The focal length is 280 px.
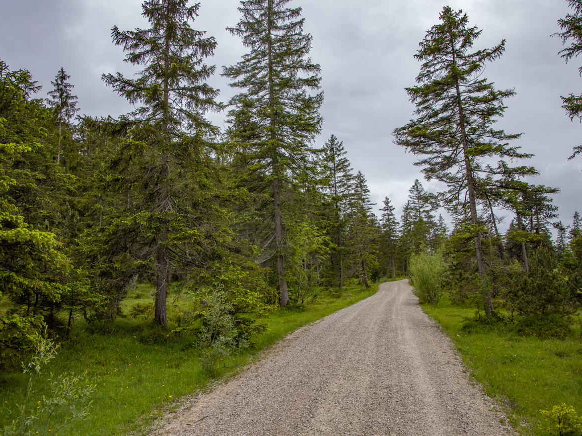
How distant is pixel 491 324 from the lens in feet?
39.6

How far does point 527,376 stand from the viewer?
7147 mm

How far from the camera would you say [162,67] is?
10.3 metres

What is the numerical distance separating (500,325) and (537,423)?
8181 mm

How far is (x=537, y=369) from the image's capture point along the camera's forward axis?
7.55 metres

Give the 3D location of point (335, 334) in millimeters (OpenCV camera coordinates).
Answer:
(1800, 4764, 11426)

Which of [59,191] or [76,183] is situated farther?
[59,191]

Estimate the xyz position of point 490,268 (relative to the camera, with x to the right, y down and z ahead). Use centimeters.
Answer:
(913, 231, 1306)

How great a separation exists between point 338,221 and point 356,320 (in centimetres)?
1807

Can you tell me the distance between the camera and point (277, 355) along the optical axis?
9013mm

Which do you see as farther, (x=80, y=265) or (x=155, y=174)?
(x=155, y=174)

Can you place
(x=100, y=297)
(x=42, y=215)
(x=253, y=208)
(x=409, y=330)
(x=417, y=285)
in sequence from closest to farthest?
(x=100, y=297) → (x=42, y=215) → (x=409, y=330) → (x=253, y=208) → (x=417, y=285)

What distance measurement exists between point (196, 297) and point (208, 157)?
523cm

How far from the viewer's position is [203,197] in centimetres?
1010

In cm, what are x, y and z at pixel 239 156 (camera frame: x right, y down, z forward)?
(-217, -260, 1156)

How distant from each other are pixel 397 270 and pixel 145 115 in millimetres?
62667

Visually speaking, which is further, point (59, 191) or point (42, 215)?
point (59, 191)

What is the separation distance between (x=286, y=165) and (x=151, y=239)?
372 inches

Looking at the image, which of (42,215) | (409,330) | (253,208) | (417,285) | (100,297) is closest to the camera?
(100,297)

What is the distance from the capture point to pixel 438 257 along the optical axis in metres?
19.8

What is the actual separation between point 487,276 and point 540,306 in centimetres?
196

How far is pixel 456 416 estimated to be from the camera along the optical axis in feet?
17.2

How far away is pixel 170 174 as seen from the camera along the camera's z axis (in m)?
10.4
